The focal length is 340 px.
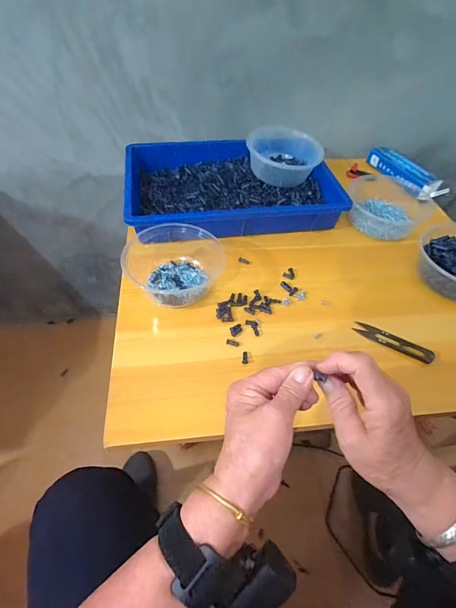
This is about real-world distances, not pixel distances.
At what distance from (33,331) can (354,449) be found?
1.09 m

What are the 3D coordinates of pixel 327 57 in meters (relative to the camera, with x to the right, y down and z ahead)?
(0.182, -0.452, 0.628)

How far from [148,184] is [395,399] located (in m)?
0.57

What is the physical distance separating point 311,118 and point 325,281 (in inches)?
15.75

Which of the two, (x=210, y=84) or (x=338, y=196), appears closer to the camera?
(x=338, y=196)

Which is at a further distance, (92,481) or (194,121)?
(194,121)

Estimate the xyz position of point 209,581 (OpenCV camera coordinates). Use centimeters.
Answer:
(-1.3, 18.4, 22.7)

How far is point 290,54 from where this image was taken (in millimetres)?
631

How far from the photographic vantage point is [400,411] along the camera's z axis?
248 mm

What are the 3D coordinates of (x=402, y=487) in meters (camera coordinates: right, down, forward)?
(0.129, 0.136, 0.253)

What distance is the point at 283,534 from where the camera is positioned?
74.6cm

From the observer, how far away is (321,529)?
74.3 centimetres

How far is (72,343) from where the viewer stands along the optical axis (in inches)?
43.27

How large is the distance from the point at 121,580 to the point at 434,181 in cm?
78.2

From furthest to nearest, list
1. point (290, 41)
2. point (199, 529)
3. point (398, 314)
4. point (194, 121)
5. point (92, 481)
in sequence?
point (194, 121) → point (290, 41) → point (398, 314) → point (92, 481) → point (199, 529)

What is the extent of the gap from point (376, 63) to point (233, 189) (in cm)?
34.4

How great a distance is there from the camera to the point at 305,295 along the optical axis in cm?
50.5

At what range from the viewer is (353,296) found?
0.51 m

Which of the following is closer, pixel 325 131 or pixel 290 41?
pixel 290 41

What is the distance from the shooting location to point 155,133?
701 mm

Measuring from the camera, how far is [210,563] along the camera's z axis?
0.740ft

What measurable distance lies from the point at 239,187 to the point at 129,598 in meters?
0.60

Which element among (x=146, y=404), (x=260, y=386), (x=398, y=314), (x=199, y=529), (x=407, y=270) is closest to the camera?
(x=199, y=529)
